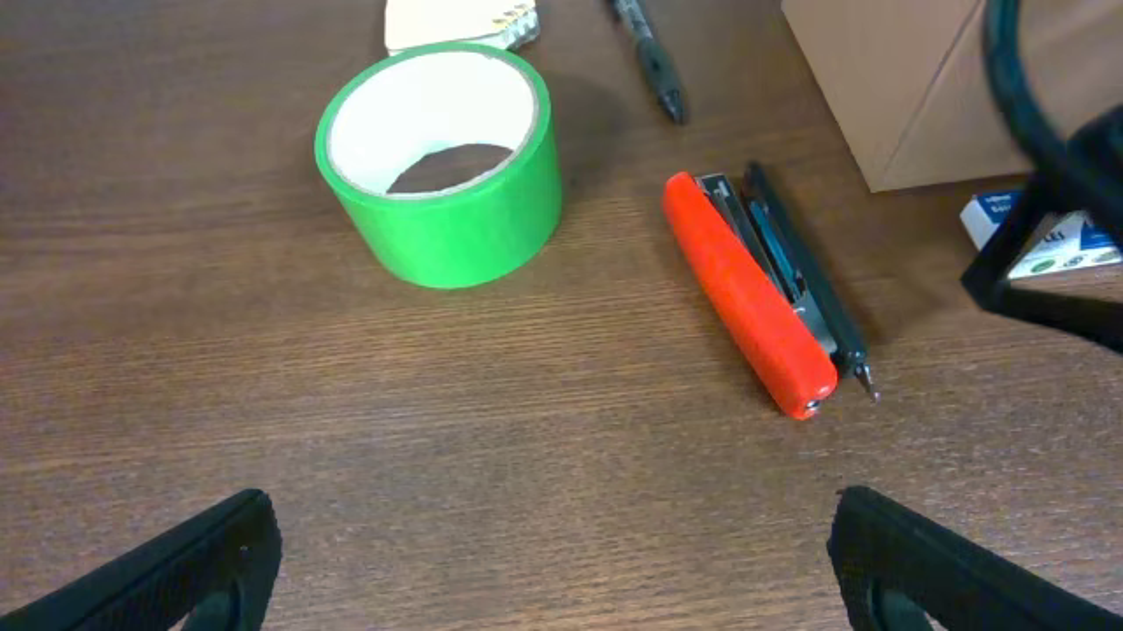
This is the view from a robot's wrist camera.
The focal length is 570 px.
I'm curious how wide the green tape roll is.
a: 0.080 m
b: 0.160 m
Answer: a
